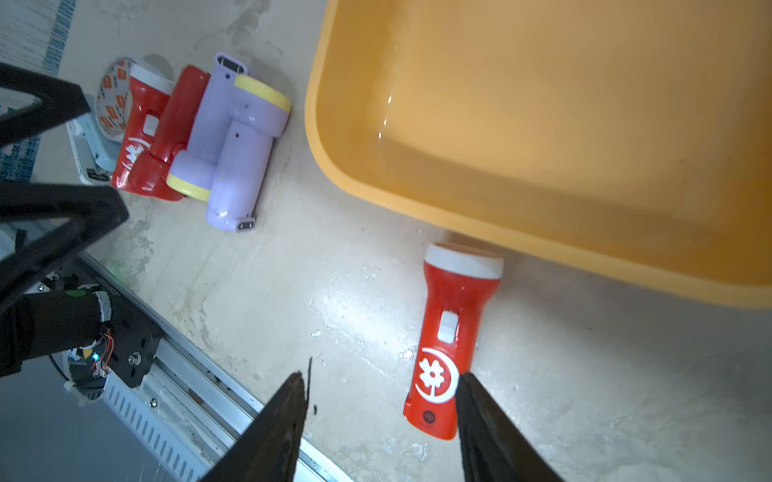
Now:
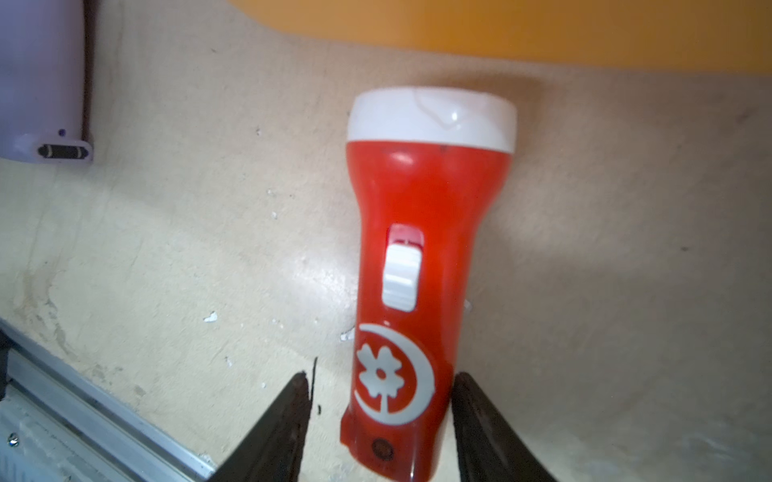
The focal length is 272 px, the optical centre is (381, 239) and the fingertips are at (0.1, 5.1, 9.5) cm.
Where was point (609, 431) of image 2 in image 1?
[552, 427]
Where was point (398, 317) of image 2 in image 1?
[444, 346]
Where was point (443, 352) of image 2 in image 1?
[464, 366]
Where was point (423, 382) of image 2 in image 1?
[454, 380]
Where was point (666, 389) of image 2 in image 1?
[582, 405]
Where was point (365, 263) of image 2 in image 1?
[428, 317]
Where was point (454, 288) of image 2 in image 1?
[472, 335]
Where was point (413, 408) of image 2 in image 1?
[447, 394]
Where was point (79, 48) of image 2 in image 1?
[264, 171]
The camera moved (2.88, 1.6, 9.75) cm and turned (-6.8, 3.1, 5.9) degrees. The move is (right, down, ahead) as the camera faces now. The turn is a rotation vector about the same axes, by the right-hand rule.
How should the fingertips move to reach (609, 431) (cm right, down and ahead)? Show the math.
Match in image 1: (552, 427)
Lens distortion: small
Without the rotation = (552, 427) rotated by (6.8, -3.1, -5.9) degrees = (537, 362)
Disparity in x = 537 - 609 = -72 px
Pixels from centre = 537 - 381 = 156 px
Depth = (focal length * move right - pixels from centre * move ahead) / disparity = (272 * 2.88 - 156 * 9.75) / (-72) = (783.36 - 1521) / (-72) = -737.64 / (-72) = 10.2 cm
Right of the camera ~ 8.6 cm
Down from the camera ~ 6.8 cm
Offset = (right, down, depth) - fingertips = (8.6, 6.8, 10.2) - (0.1, 5.1, 9.5) = (8.5, 1.7, 0.7) cm
Between the fingers? no
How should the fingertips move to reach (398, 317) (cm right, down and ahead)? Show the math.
Match in image 1: (444, 346)
Lens distortion: small
Without the rotation = (444, 346) rotated by (6.8, -3.1, -5.9) degrees = (435, 303)
Disparity in x = 435 - 398 = 37 px
Pixels from centre = 435 - 381 = 54 px
Depth = (focal length * move right - pixels from centre * move ahead) / disparity = (272 * 2.88 - 54 * 9.75) / 37 = (783.36 - 526.5) / 37 = 256.86 / 37 = 6.9 cm
Right of the camera = (x - centre x) * depth / focal length = (398 - 381) * 6.9 / 272 = 0.4 cm
Down from the camera = (y - centre y) * depth / focal length = (317 - 239) * 6.9 / 272 = 2.0 cm
Offset = (right, down, depth) - fingertips = (0.4, 2.0, 6.9) - (0.1, 5.1, 9.5) = (0.3, -3.1, -2.6) cm
Between the fingers? no
